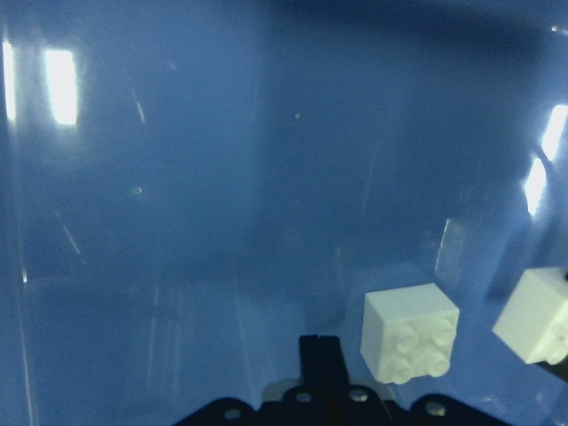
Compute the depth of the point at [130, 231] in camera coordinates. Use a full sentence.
The point at [130, 231] appears at a camera distance of 13.8 centimeters.

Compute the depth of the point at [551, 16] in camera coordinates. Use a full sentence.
The point at [551, 16] appears at a camera distance of 14.0 centimeters.

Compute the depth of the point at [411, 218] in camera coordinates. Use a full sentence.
The point at [411, 218] appears at a camera distance of 16.2 centimeters.

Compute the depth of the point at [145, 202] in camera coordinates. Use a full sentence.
The point at [145, 202] appears at a camera distance of 13.6 centimeters.

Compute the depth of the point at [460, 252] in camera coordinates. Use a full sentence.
The point at [460, 252] appears at a camera distance of 17.4 centimeters.

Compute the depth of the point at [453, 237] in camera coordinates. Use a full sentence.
The point at [453, 237] appears at a camera distance of 17.0 centimeters.

